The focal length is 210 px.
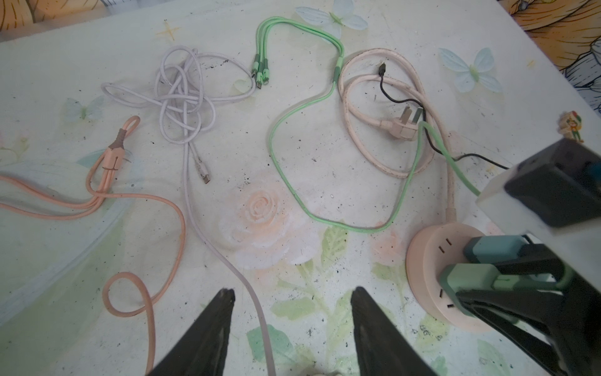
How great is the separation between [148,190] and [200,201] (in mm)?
58

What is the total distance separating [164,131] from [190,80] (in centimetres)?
8.0

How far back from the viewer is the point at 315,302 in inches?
8.81

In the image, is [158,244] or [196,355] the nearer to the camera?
[196,355]

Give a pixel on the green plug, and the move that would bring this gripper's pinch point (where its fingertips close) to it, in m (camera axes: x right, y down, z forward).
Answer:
(468,276), offset (0.159, 0.030, 0.095)

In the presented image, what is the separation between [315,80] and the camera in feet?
0.993

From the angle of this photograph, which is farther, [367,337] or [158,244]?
[158,244]

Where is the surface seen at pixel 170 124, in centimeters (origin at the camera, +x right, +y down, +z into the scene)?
(-15.1, -6.4, 26.0)

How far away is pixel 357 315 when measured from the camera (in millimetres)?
89

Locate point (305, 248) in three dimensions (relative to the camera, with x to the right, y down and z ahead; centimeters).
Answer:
(1.3, 7.1, 23.8)

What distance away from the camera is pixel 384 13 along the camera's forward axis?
1.178 ft

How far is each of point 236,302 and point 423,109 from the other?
0.339 meters

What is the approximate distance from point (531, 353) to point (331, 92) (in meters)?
0.300

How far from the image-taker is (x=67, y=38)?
0.276 meters

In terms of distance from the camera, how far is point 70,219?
218mm

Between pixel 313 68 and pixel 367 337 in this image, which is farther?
pixel 313 68

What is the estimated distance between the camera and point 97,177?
0.764ft

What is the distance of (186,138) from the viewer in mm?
250
